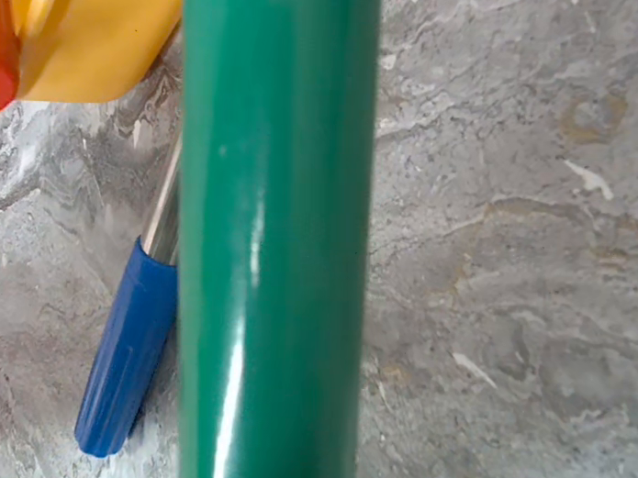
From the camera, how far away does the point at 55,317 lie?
0.387 metres

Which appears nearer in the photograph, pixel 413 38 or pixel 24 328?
pixel 413 38

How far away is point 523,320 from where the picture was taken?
16.5 cm

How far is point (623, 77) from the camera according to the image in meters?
0.146

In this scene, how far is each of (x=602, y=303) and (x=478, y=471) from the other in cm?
5.6

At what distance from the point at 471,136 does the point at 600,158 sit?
0.035m

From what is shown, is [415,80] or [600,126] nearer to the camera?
[600,126]

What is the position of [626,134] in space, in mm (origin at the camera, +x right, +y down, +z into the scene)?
(69, -23, 146)

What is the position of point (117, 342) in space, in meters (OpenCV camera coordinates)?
(-0.091, 0.042, 0.272)

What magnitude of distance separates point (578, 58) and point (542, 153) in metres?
0.023

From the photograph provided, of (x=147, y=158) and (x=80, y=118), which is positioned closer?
(x=147, y=158)

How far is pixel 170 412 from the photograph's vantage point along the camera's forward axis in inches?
11.37

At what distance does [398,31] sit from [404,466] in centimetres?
12.4

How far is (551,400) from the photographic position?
16.1 cm

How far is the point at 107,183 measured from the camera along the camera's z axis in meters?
0.336

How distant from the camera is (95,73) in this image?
10.37 inches

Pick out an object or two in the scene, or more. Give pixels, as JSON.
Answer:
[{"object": "small hoe", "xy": [277, 131]}]

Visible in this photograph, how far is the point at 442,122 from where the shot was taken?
0.181m
